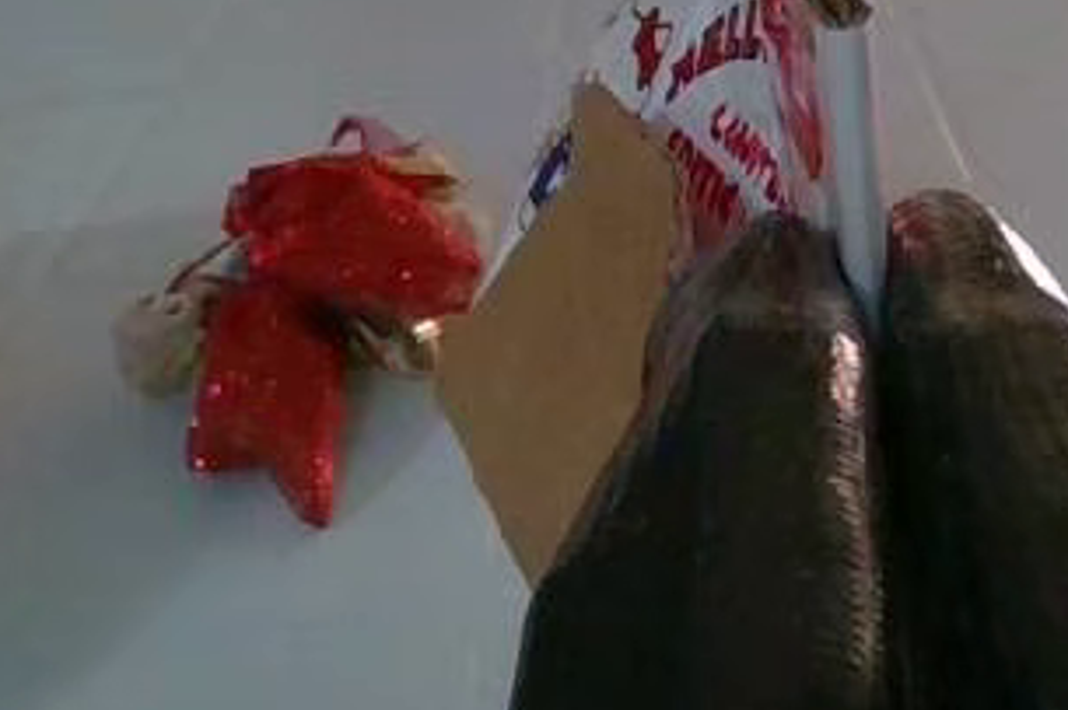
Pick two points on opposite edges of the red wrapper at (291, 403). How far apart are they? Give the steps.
Real span: about 2.6 cm
Edge pixels: (196, 390), (345, 411)
Span in pixels = sqrt((345 - 196)^2 + (411 - 390)^2) = 150 px
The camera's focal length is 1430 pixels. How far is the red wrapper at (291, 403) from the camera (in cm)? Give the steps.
Depth = focal length * real span / span in pixels = 1430 * 2.6 / 150 = 24.8 cm
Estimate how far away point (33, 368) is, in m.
0.296
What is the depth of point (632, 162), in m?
0.150
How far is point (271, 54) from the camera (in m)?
0.444
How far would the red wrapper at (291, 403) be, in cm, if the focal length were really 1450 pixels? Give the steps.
Depth = focal length * real span / span in pixels = 1450 * 2.6 / 150 = 25.1 cm
